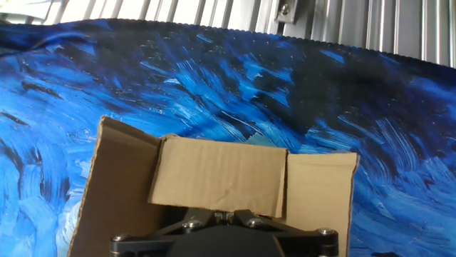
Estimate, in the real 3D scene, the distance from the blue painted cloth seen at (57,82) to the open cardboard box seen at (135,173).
About 254 millimetres apart.
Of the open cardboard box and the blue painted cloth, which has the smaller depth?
The open cardboard box.
